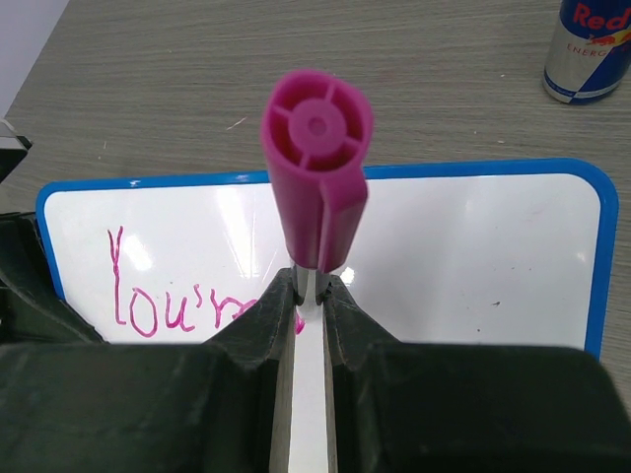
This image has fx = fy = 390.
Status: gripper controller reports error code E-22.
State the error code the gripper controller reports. The gripper controller reports error code E-22.
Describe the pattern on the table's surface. Grayish-brown wood grain
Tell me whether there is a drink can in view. Yes, there is a drink can at the top right.
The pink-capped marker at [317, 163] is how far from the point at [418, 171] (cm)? ~11.9 centimeters.
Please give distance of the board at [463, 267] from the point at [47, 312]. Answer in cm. ~24.0 centimeters.
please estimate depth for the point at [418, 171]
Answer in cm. ~16.3 centimeters.
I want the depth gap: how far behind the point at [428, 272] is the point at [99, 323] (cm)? ~6.7 centimeters.
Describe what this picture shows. A black gripper holds a pink and white marker above a blue-edged whiteboard with pink handwriting, on a wooden-looking table with a drink can nearby.
